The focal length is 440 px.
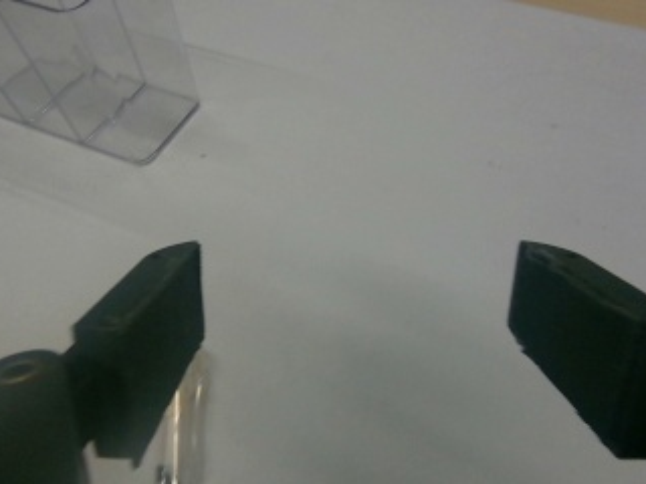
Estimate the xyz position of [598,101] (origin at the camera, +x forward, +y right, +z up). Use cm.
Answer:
(26.0, 16.3, 8.3)

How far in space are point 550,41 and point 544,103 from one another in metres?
0.065

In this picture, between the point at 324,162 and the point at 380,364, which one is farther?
the point at 324,162

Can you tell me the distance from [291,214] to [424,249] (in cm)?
6.6

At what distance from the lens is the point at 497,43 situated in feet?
0.957

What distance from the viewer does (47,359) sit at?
0.062 metres

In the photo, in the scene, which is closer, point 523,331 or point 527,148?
point 523,331

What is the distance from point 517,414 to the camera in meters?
0.166

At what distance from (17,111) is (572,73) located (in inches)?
13.03

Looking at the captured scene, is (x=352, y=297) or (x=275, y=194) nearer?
(x=352, y=297)

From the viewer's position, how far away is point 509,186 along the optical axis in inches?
8.88

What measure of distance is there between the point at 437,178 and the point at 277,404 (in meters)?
0.137

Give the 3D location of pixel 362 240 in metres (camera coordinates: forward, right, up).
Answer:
(0.208, 0.019, 0.001)

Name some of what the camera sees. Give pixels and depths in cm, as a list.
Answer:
- organiser [61,69]: 19.3 cm

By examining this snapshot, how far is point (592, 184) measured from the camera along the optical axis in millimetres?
226

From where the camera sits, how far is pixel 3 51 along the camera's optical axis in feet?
0.657

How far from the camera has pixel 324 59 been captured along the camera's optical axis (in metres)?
0.284

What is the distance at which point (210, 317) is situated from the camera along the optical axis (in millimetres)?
187
